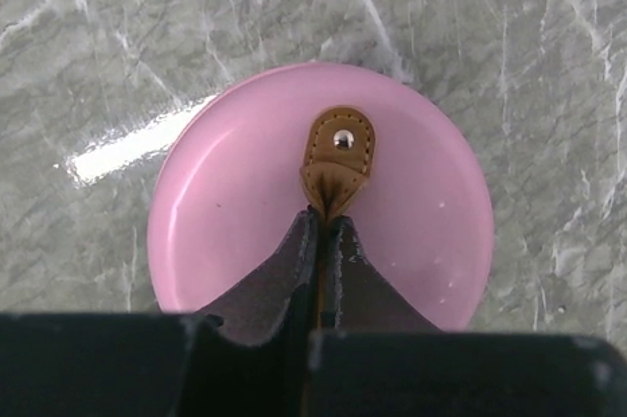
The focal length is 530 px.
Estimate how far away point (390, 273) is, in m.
0.162
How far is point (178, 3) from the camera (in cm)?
29.3
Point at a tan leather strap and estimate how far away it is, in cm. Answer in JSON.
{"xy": [342, 140], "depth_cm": 15.1}
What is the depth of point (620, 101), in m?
0.336
